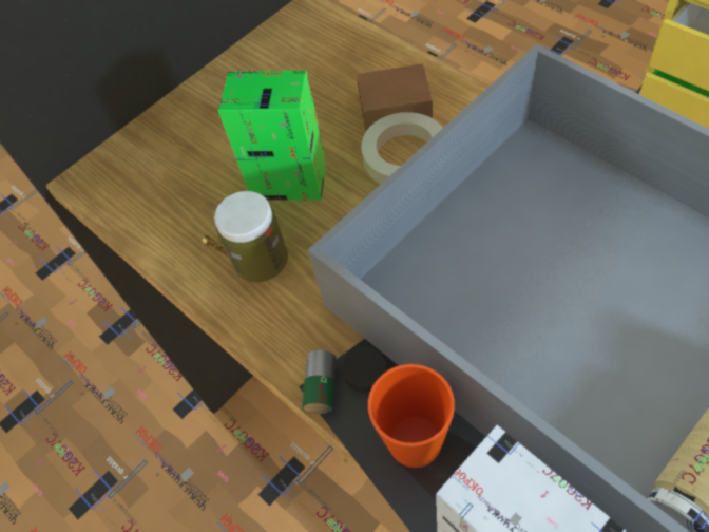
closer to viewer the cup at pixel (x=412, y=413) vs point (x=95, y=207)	cup at pixel (x=412, y=413)
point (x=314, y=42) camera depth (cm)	109.0
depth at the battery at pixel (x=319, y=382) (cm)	74.7
